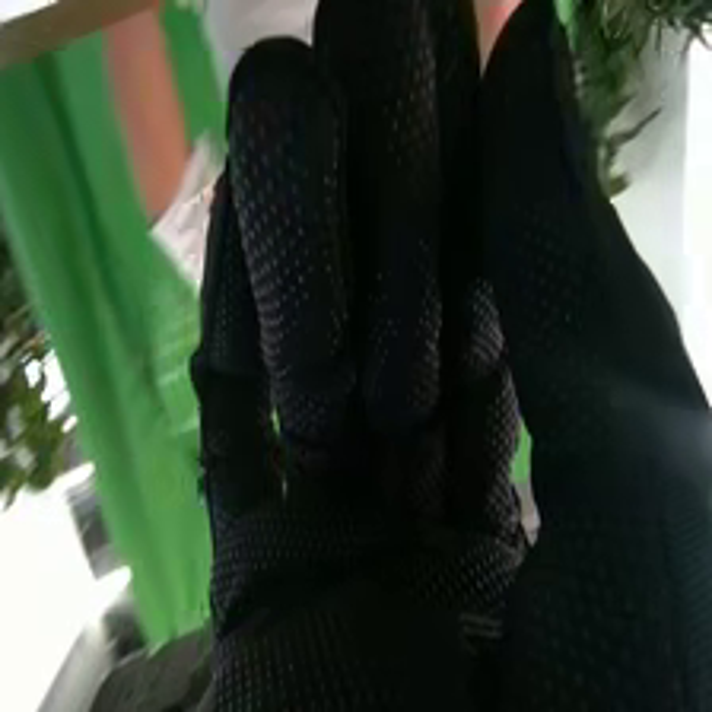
Query: What is the Euclidean distance between the point at (93, 274) and the point at (27, 116)?
a) 0.30 metres b) 0.19 metres c) 0.07 metres d) 0.12 metres
Result: a
Query: How far does the point at (119, 290) sit from the point at (208, 541)?
a) 1.06 metres b) 0.62 metres
Result: b
Query: Which of the point at (192, 548) and the point at (27, 116) is the camera farther from?
a) the point at (27, 116) b) the point at (192, 548)
Result: b
Query: So how far away from us is the point at (618, 135) in this picture?
a) 6.35 metres b) 1.97 metres c) 3.54 metres d) 11.41 metres
Result: b
Query: What is the Euclidean distance between the point at (192, 548) and the point at (618, 135)?
a) 3.83 metres b) 2.43 metres
Result: b
